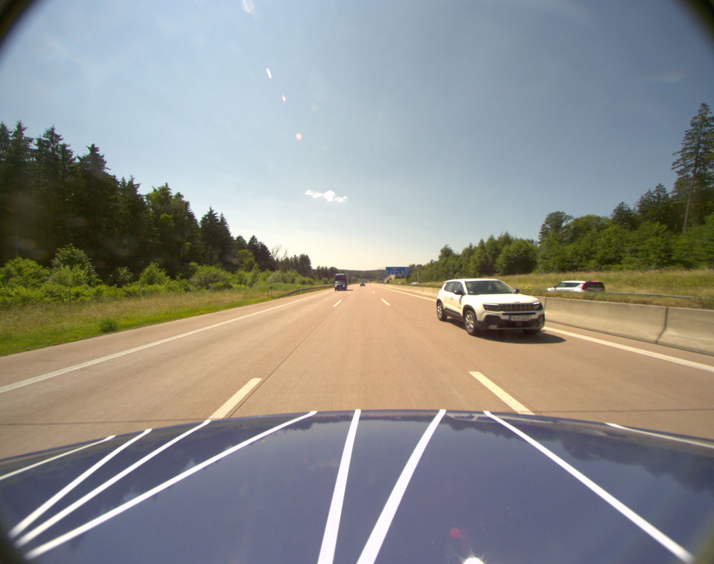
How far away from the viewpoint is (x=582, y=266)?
46.2 metres

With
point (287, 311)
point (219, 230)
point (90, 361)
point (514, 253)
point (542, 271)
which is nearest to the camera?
point (90, 361)

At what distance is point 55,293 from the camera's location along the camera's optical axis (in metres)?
18.5

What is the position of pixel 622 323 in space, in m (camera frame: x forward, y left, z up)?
(6.26, -6.60, -0.97)

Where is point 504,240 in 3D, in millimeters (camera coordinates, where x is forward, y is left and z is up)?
(69273, -40412, 12329)

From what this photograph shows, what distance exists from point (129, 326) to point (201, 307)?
6.42 metres

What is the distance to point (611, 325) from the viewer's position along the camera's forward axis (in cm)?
657

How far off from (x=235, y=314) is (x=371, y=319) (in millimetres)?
8044

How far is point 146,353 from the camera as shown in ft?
20.9

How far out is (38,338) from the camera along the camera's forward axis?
8460 millimetres

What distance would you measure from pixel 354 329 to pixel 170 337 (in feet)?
20.0

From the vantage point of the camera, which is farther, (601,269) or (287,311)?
(601,269)

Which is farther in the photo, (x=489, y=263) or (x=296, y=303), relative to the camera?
(x=489, y=263)

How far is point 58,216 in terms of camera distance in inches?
1433

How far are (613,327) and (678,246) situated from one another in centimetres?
4525

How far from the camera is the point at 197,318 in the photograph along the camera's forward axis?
12.9 m

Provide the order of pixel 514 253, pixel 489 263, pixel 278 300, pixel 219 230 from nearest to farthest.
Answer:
1. pixel 278 300
2. pixel 514 253
3. pixel 489 263
4. pixel 219 230

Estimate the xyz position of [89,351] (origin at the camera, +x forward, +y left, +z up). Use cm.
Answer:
(672, 722, -180)

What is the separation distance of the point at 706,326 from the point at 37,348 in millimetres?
15652

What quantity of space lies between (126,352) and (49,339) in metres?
4.94

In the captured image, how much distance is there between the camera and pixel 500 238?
252ft

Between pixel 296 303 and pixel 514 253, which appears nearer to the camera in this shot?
pixel 296 303

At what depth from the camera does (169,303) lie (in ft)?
63.0
